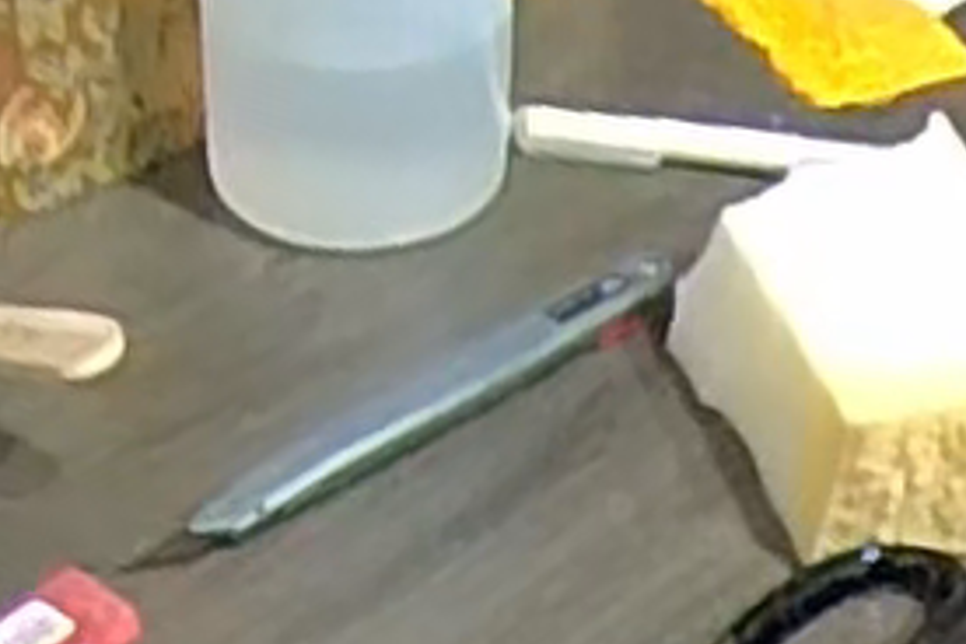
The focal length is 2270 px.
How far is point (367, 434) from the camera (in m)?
0.508
